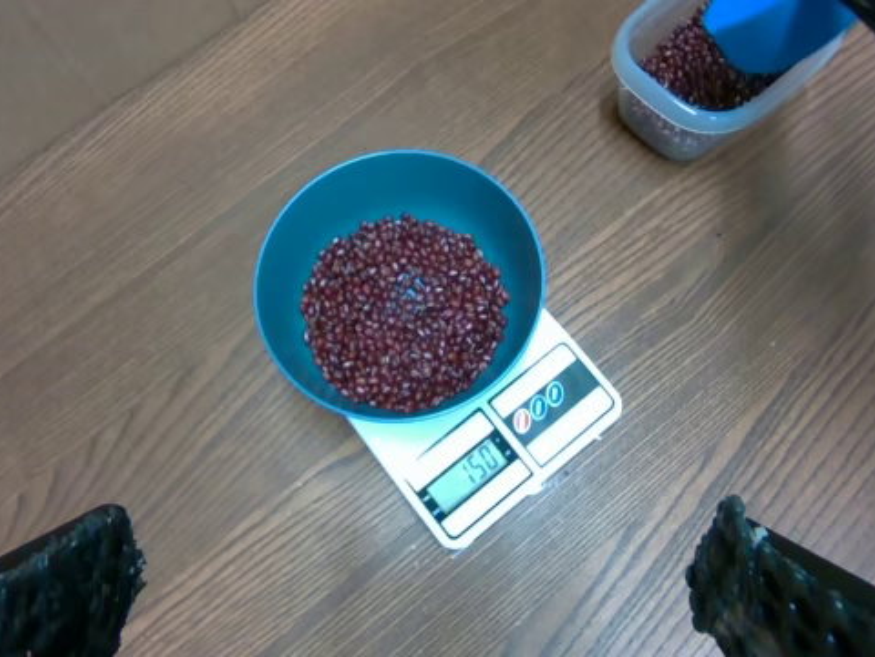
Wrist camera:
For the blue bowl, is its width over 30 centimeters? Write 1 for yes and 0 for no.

0

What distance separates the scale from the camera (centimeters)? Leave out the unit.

38.8

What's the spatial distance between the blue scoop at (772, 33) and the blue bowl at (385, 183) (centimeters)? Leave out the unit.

25.3

